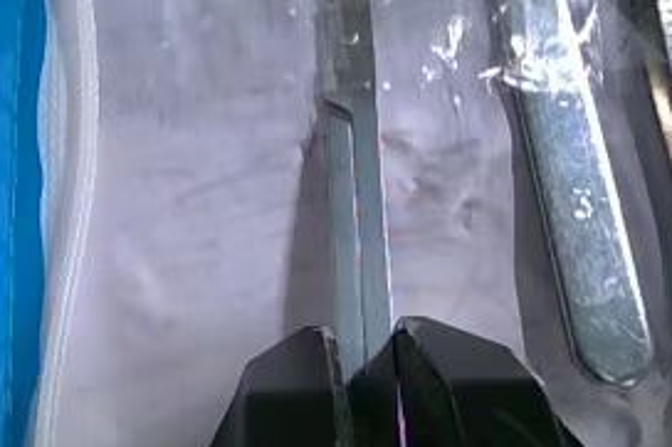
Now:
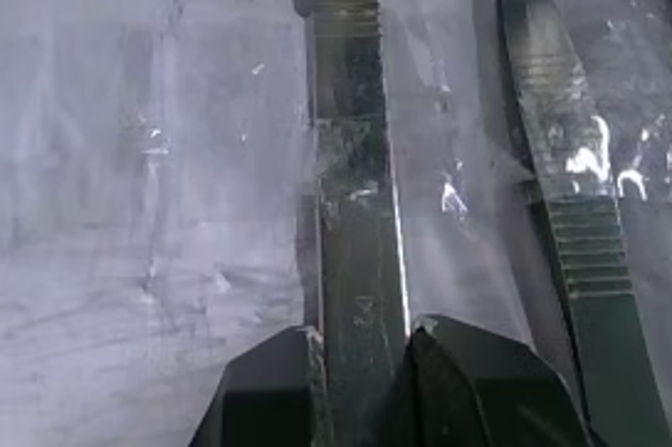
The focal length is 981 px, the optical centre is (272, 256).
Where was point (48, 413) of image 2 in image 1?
[228, 280]
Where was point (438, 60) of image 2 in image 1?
out of view
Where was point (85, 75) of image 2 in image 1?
out of view
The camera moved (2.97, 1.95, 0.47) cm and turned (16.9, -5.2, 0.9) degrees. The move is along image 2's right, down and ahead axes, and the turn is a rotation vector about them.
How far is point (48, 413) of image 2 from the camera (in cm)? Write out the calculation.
In image 1: (228, 280)
Lens distortion: small
Corrected for the turn = (228, 280) rotated by (-16.9, 5.2, -0.9) degrees = (321, 581)
Shift in x = 321 - 48 = 273 px
Pixels from centre = 321 - 272 = 49 px
Depth = (focal length × move right - pixels from centre × move ahead) / shift = (981 × 2.97 - 49 × 0.47) / 273 = (2913.57 - 23.03) / 273 = 2890.54 / 273 = 10.6 cm
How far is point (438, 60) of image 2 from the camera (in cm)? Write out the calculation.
In image 1: out of view, so can't triangulate
Estimated depth ≈ 12.8 cm
